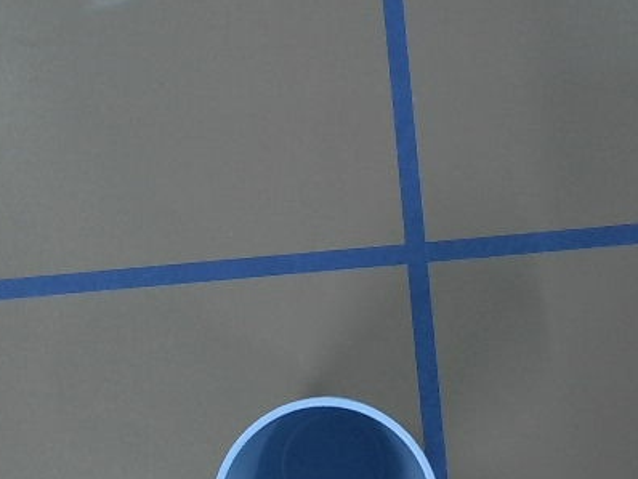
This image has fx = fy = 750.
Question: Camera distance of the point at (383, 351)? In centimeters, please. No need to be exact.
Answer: 36 centimeters

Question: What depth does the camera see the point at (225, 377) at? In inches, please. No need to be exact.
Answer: 14 inches

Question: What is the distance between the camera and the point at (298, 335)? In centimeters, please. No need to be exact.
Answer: 36 centimeters

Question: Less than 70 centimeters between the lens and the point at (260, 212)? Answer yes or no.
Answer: yes

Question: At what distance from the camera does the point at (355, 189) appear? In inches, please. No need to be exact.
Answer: 15 inches

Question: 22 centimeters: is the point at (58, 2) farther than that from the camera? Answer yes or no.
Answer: yes

